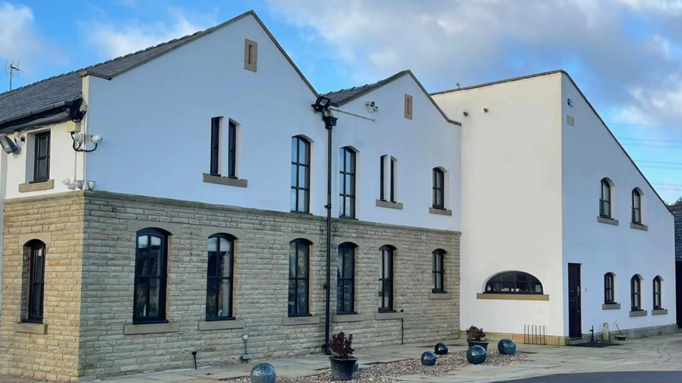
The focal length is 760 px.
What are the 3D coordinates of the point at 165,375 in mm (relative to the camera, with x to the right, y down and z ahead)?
(-3348, 3514, 14407)

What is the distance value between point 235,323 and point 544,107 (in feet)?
37.2

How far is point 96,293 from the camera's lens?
13840 mm

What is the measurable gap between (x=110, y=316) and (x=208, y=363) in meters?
2.65

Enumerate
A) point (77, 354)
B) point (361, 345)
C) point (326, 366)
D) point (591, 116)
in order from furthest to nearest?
point (591, 116), point (361, 345), point (326, 366), point (77, 354)

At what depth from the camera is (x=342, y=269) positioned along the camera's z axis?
19.7 m

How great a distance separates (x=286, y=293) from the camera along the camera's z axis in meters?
17.7

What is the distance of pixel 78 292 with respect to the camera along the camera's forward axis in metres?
13.6

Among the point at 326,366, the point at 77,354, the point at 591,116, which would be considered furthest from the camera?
the point at 591,116

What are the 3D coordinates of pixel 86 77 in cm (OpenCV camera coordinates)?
(-469, -211, 1402)

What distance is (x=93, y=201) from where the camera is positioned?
1391 cm

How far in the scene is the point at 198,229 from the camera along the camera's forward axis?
15.8 m

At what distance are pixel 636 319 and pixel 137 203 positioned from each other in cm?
1760

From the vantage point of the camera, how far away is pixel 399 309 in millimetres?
20975

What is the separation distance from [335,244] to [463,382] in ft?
20.8

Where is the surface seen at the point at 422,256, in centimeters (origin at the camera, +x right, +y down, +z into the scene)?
(236, 188, 2198)

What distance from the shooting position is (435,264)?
899 inches

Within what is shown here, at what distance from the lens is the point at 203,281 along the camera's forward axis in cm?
1581

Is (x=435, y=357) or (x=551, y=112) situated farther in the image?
(x=551, y=112)

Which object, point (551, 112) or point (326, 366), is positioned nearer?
point (326, 366)

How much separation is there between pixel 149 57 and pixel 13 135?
325cm

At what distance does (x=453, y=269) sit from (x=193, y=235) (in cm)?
1005
